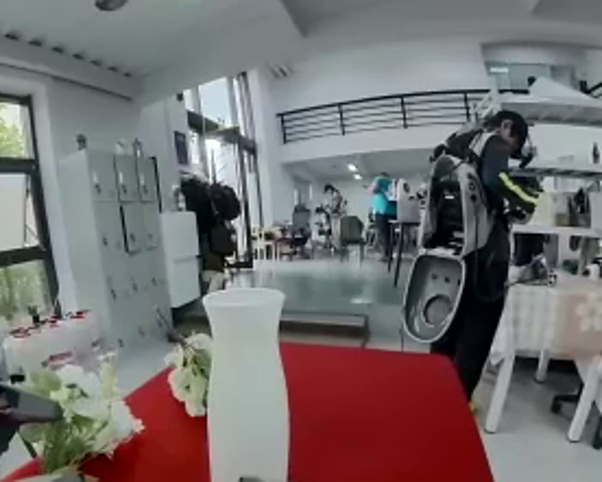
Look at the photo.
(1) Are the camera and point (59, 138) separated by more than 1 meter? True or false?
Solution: True.
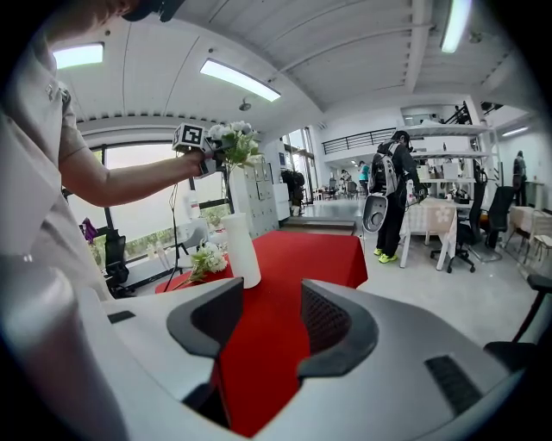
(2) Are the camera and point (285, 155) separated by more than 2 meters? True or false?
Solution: True.
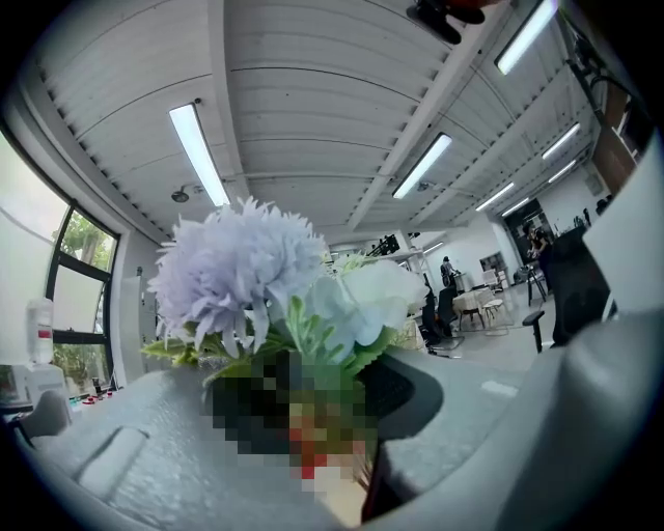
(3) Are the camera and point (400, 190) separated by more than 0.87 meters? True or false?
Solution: True.
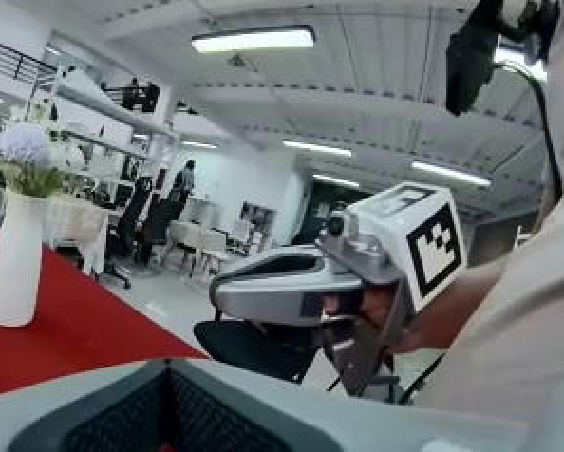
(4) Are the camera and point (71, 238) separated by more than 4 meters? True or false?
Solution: False.
